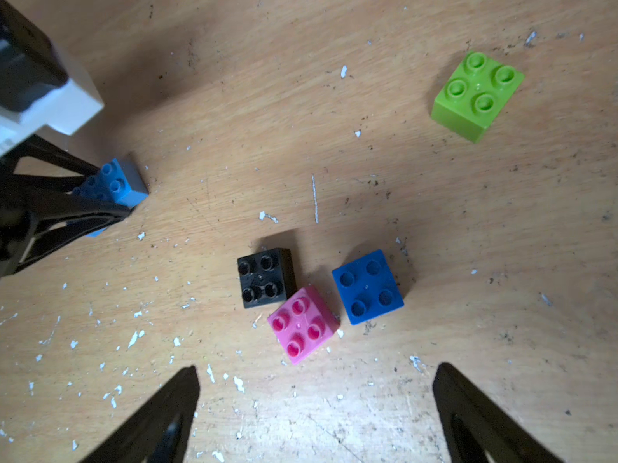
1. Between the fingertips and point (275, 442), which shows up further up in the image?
The fingertips.
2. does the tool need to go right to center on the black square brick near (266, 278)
No.
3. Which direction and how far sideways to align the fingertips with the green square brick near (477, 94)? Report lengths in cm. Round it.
Right: 9 centimetres.
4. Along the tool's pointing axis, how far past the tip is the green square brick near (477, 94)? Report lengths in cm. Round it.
~9 centimetres.
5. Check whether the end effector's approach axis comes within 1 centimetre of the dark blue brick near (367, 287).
No.
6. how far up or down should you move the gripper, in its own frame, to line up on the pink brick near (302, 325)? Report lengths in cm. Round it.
Down: 3 centimetres.
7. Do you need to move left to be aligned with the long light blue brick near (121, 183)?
Yes.
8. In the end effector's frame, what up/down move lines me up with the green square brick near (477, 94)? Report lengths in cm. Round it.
Up: 9 centimetres.
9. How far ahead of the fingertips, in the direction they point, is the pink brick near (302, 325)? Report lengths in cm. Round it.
~5 centimetres.
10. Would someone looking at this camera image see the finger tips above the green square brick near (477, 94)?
No.
